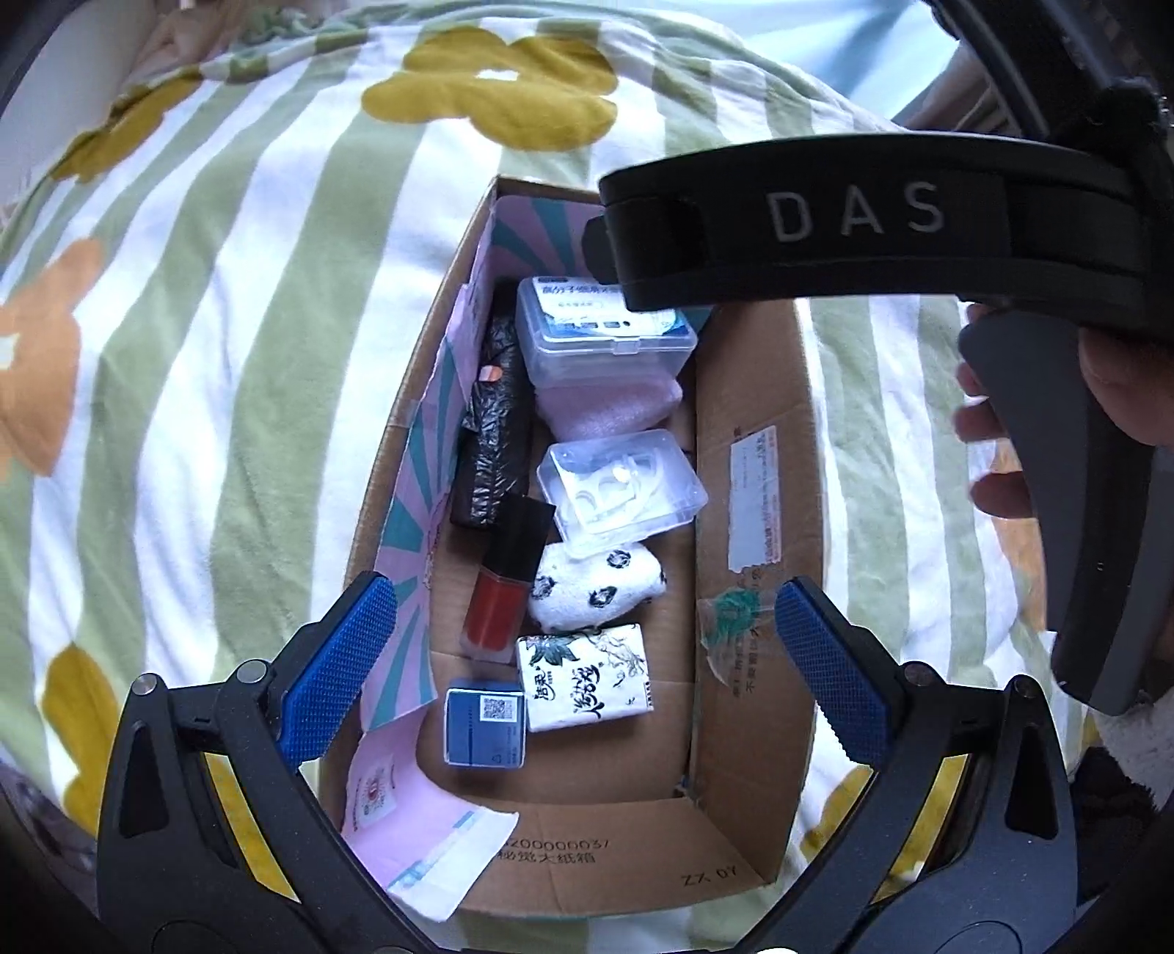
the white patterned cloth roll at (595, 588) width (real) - 3.5 centimeters
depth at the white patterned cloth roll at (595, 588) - 20.8 centimeters
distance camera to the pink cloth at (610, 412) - 24.5 centimeters
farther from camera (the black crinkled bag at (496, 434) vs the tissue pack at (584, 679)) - the black crinkled bag
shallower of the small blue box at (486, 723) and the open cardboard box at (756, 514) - the small blue box
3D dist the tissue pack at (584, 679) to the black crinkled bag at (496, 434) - 13.1 centimeters
